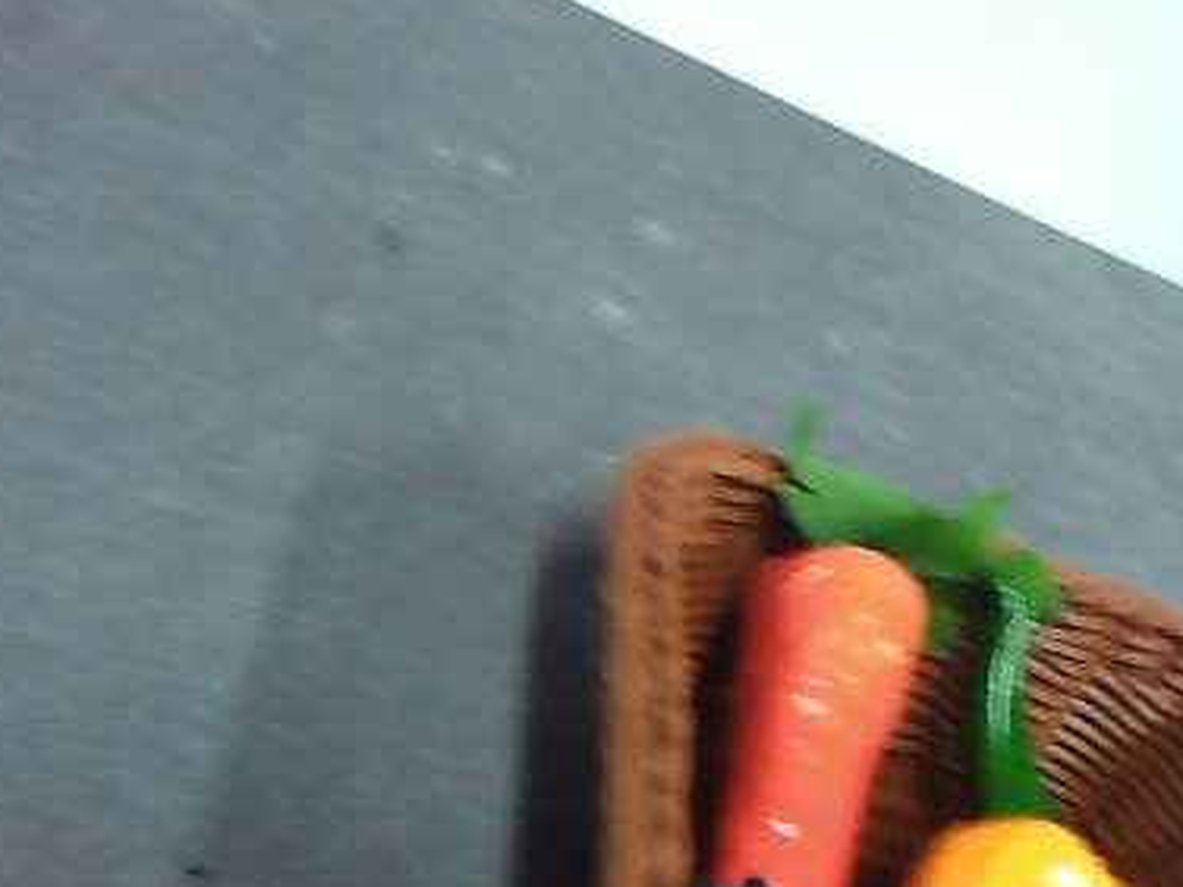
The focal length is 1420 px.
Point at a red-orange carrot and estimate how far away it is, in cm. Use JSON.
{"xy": [838, 618], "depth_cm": 30.4}
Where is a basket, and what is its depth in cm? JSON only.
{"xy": [1181, 759], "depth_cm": 38.2}
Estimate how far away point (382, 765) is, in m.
0.31
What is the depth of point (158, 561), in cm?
31.9
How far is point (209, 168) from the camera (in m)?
0.44
